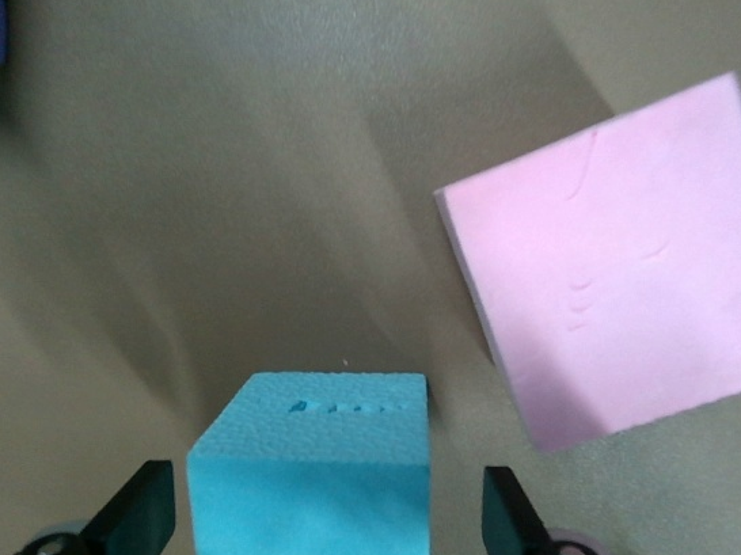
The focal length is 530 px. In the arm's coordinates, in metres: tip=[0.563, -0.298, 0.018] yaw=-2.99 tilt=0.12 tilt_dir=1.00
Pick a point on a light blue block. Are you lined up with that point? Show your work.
Light blue block: at (312, 485)
Going straight down, the gripper lands at: (329, 492)
Offset right in the picture ≈ 0.003 m
Offset up in the picture ≈ 0.025 m
Picture right, in the arm's axes = (cos(yaw), sin(yaw)) = (cos(-2.99), sin(-2.99)) = (-0.989, -0.151)
Picture up, in the arm's axes = (-sin(yaw), cos(yaw)) = (0.151, -0.989)
Move = offset right × picture right + offset up × picture up = 0.003 × (-0.989, -0.151) + 0.025 × (0.151, -0.989) = (0.001, -0.025) m
Target = tip + move = (0.563, -0.298) + (0.001, -0.025) = (0.564, -0.323) m
Length of the move = √(0.001² + (-0.025)²) = 0.025 m
Lined up (within 0.02 m)? 0.025 ≥ 0.02, so no
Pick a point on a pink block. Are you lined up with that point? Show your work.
Pink block: at (623, 295)
Going straight down, the gripper lands at: (329, 492)
Offset right in the picture ≈ 0.069 m
Offset up in the picture ≈ 0.069 m
Picture right, in the arm's axes = (cos(yaw), sin(yaw)) = (cos(-2.99), sin(-2.99)) = (-0.989, -0.151)
Picture up, in the arm's axes = (-sin(yaw), cos(yaw)) = (0.151, -0.989)
Move = offset right × picture right + offset up × picture up = 0.069 × (-0.989, -0.151) + 0.069 × (0.151, -0.989) = (-0.058, -0.079) m
Target = tip + move = (0.563, -0.298) + (-0.058, -0.079) = (0.505, -0.377) m
Length of the move = √((-0.058)² + (-0.079)²) = 0.098 m
Lined up (within 0.02 m)? 0.098 ≥ 0.02, so no
